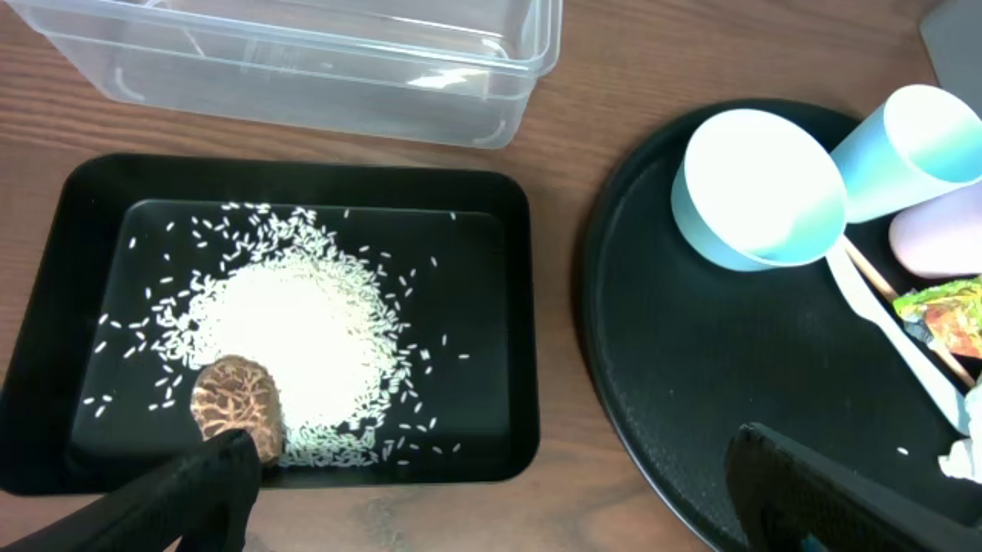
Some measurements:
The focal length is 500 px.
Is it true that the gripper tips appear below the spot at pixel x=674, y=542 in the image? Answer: No.
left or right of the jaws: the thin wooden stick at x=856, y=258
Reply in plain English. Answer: Right for the thin wooden stick at x=856, y=258.
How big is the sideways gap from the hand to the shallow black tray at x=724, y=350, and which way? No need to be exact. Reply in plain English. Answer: 16 centimeters to the right to line up with the shallow black tray at x=724, y=350.
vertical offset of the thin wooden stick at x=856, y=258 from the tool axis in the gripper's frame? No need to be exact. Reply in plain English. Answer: In the tool frame, the vertical correction needed to align with the thin wooden stick at x=856, y=258 is 8 centimeters down.
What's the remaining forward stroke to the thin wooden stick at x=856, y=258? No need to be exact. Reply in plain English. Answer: Looks like 27 centimeters.
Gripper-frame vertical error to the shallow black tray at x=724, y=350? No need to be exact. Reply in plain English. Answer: The TCP, moving up or down in the tool frame to center on the shallow black tray at x=724, y=350, needs to go 12 centimeters down.
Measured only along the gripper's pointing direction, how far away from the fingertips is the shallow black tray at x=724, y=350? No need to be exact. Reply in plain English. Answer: 21 centimeters from the fingertips.
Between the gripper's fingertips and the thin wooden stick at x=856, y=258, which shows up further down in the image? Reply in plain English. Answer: In the image, the gripper's fingertips appear further down.
